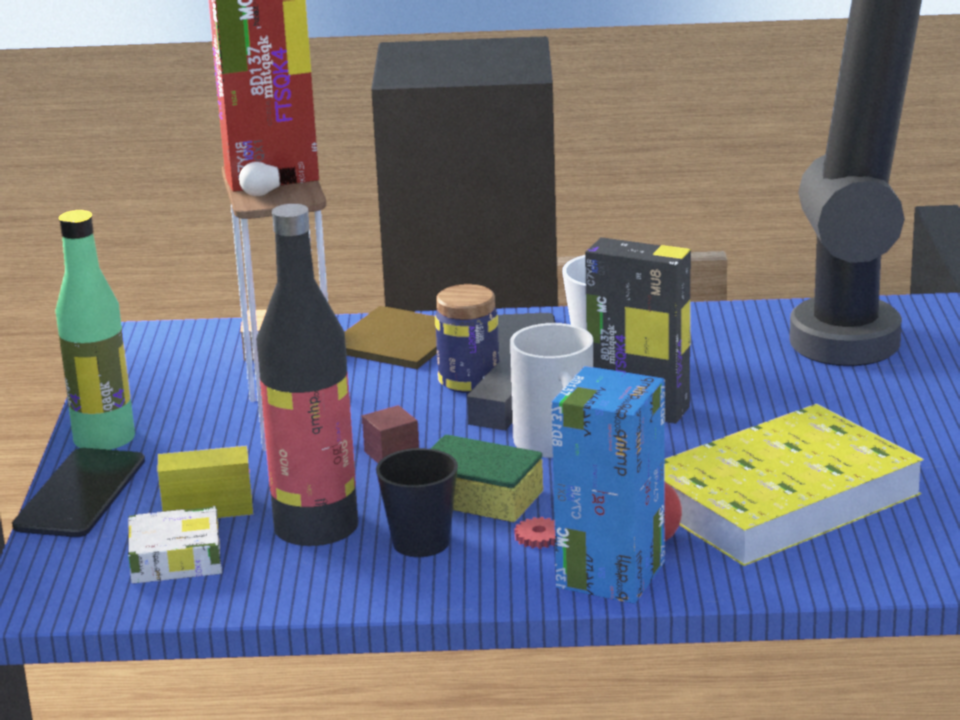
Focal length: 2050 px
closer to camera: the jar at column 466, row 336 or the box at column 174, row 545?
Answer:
The box
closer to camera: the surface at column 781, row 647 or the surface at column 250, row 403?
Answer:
The surface at column 250, row 403
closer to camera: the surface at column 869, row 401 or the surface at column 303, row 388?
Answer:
The surface at column 303, row 388
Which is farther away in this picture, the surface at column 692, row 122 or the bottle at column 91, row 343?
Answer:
The surface at column 692, row 122
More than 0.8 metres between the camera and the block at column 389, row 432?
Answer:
Yes
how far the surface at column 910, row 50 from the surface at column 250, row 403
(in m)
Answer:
Roughly 0.74 metres
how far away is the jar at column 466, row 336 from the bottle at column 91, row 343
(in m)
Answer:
Roughly 0.37 metres
